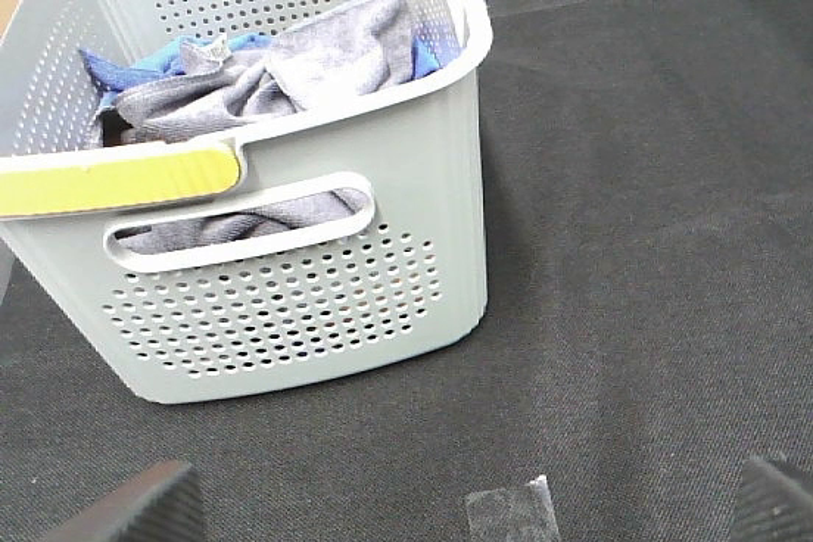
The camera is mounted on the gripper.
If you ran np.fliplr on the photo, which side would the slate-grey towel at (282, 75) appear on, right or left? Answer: right
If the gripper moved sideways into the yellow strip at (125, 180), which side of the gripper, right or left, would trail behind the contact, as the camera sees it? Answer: right
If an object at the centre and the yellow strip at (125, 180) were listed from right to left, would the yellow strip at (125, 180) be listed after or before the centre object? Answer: after
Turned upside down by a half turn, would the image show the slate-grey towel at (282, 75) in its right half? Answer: yes
